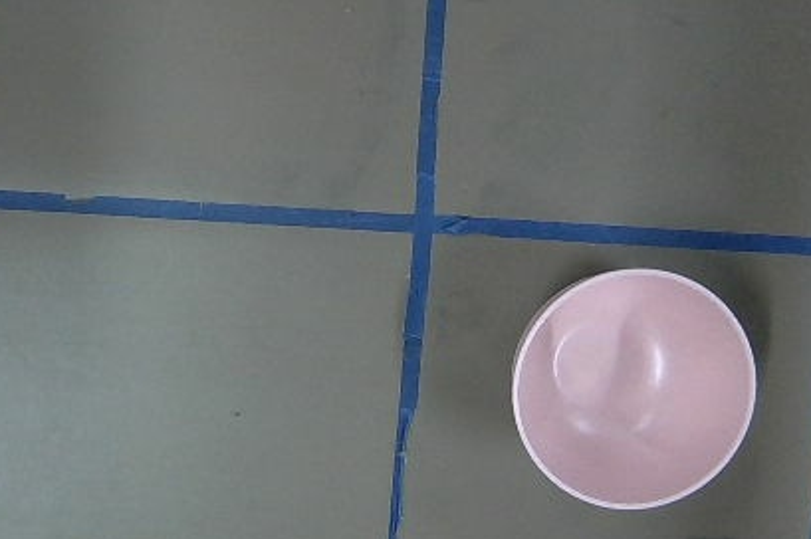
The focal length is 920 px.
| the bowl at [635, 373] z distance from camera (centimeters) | 50.0 |
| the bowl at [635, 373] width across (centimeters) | 11.7 |
